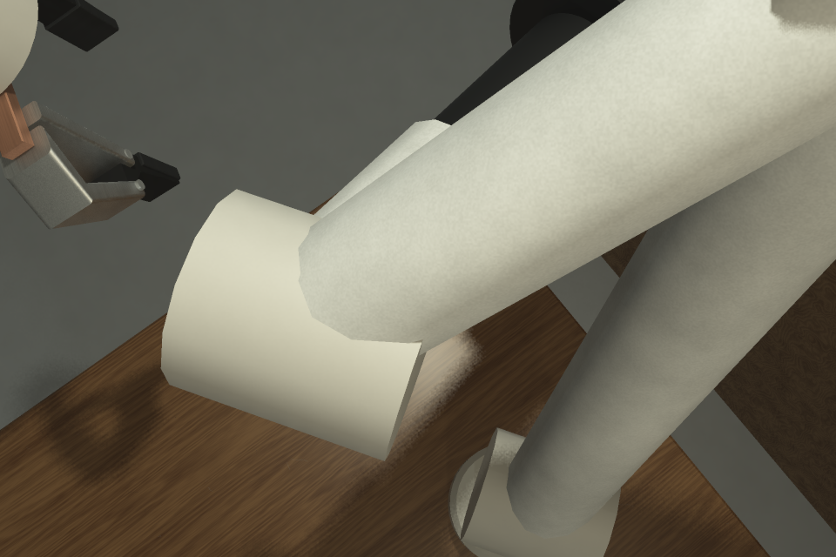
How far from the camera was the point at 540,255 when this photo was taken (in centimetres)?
20.0

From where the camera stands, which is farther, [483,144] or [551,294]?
[551,294]

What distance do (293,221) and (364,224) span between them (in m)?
0.033

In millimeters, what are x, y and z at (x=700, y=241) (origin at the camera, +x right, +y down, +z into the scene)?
(75, -10, 231)

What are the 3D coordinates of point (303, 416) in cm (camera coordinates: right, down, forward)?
(-3.1, 3.7, 23.6)

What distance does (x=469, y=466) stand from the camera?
1.913 feet

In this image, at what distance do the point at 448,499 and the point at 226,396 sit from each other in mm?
382

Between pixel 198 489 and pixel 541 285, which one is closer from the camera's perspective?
pixel 541 285

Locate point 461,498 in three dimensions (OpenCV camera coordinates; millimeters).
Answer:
(29, 146, 577)

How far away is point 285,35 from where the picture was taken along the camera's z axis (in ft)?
5.097

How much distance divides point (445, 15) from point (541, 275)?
1.442 metres

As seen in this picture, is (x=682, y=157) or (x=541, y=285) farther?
(x=541, y=285)

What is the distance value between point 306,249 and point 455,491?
0.383 metres

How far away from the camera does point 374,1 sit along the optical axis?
1.573 metres

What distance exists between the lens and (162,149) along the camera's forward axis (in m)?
1.496

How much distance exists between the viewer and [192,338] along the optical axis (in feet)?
0.755

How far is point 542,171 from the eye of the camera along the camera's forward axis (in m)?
0.188

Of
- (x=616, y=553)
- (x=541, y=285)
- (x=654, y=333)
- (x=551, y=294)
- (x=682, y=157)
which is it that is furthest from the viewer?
(x=551, y=294)

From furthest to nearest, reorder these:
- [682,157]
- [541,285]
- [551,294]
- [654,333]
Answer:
[551,294] → [654,333] → [541,285] → [682,157]

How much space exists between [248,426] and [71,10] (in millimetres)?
323

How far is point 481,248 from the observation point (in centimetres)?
20.1

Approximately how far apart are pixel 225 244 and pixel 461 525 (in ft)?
1.282

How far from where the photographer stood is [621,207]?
18.9 cm
